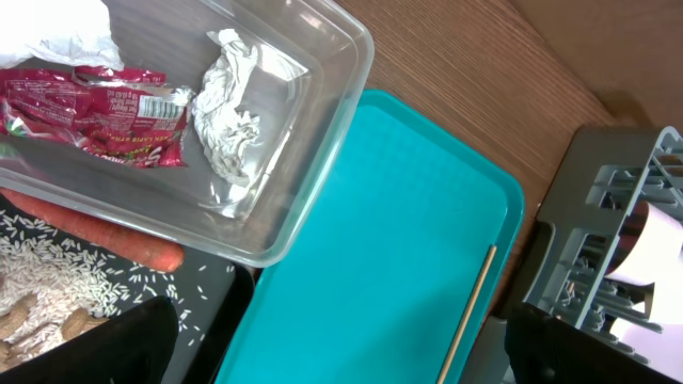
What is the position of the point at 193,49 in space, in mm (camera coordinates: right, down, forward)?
(-125, -121, 290)

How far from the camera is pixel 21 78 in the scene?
0.769 ft

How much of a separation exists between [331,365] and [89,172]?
30.0 cm

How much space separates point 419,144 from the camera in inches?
15.64

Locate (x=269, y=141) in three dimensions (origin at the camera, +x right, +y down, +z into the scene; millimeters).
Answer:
(-69, -49, 328)

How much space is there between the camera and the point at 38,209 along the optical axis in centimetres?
24.7

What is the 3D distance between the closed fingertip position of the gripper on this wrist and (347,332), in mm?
314

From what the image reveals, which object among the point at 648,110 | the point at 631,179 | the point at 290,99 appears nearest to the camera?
the point at 290,99

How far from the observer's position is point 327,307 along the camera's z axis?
1.219ft

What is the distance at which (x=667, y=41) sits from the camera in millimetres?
390

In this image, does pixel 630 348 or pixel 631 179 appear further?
pixel 630 348

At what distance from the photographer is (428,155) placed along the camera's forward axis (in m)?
0.40

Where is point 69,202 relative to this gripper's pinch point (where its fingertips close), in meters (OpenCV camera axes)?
(-0.146, -0.029, 0.090)

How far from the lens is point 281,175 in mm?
329

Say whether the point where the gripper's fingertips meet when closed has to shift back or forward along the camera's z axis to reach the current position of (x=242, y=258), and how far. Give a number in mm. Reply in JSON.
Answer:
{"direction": "forward", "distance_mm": 134}

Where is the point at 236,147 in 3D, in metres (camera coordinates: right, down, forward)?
(-0.089, -0.038, 0.289)

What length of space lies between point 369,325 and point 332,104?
25.9 cm

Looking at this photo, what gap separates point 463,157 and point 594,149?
217 mm

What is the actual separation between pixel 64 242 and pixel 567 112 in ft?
2.02

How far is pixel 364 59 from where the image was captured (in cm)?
24.8

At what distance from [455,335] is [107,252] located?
0.40 m

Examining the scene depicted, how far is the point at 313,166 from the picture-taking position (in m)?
0.24

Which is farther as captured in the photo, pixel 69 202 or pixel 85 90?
pixel 85 90

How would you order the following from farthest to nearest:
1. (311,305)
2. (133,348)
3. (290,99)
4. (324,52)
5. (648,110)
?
1. (648,110)
2. (311,305)
3. (290,99)
4. (324,52)
5. (133,348)

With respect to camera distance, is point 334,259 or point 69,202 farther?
point 334,259

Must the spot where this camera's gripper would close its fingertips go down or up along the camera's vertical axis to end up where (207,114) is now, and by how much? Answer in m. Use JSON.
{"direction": "up", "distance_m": 0.097}

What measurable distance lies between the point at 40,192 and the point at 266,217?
0.539 ft
